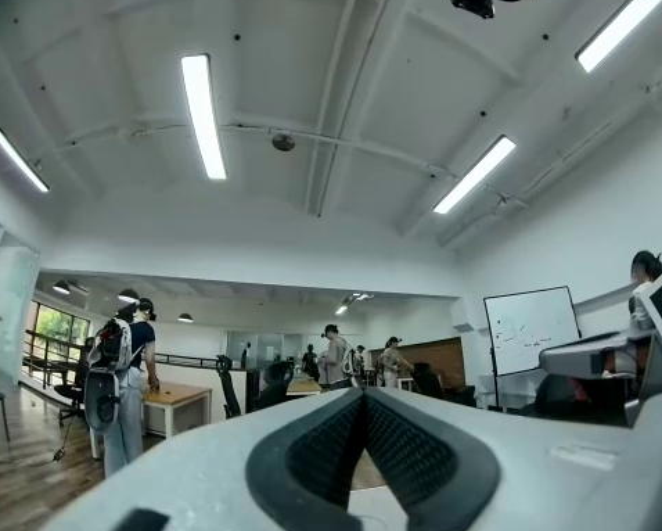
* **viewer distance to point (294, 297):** 206.2 in
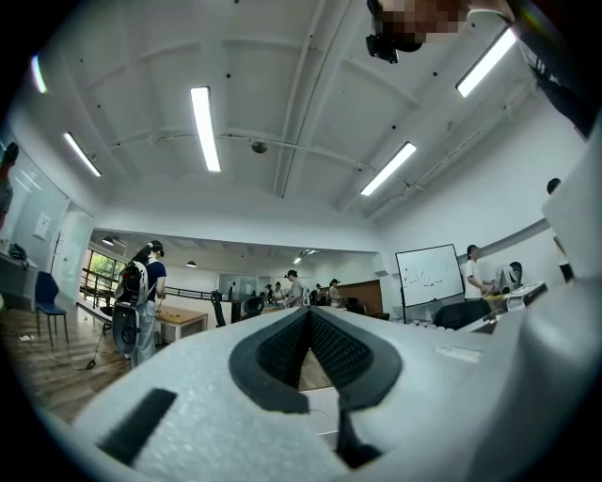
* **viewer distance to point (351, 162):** 76.7 in
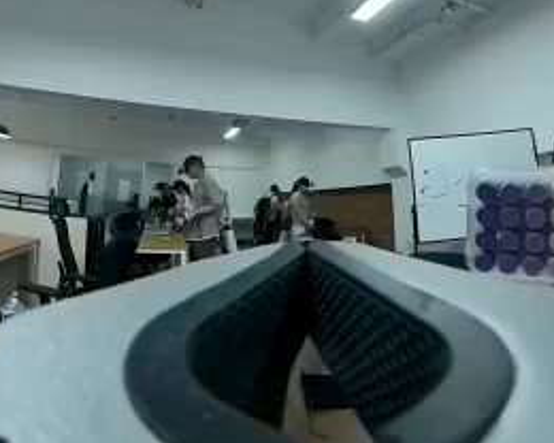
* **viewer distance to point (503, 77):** 99.3 in
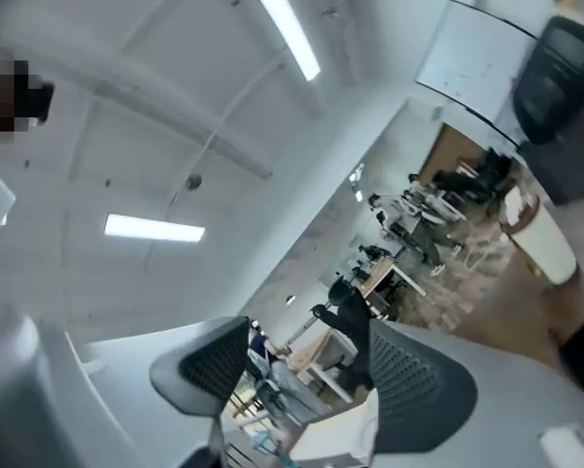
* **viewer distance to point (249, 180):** 128.4 in
